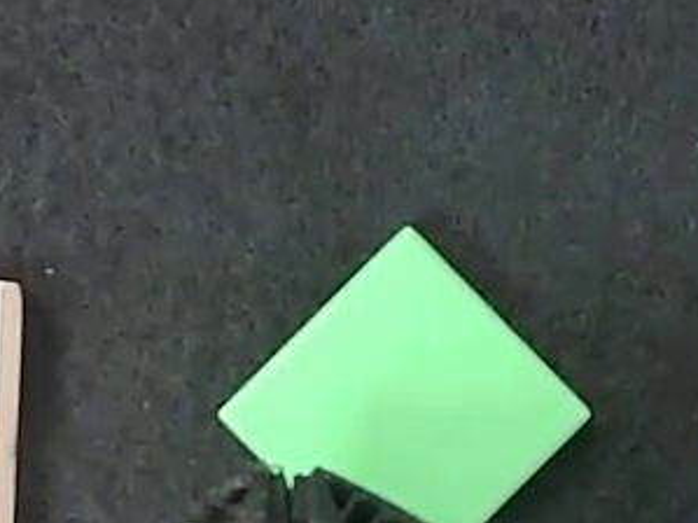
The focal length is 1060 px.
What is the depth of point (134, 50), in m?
0.145
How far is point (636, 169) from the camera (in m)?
0.147
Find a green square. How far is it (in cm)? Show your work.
Position in the image: (409, 388)
Edge pixels: (310, 317), (500, 507)
Span in pixels = √((500 - 310)² + (507 - 317)²) = 269 px
True span ≈ 3.5 cm
Distance = focal length · true span / span in pixels = 1060 · 3.5 / 269 = 13.8 cm
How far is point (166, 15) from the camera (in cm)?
14.4
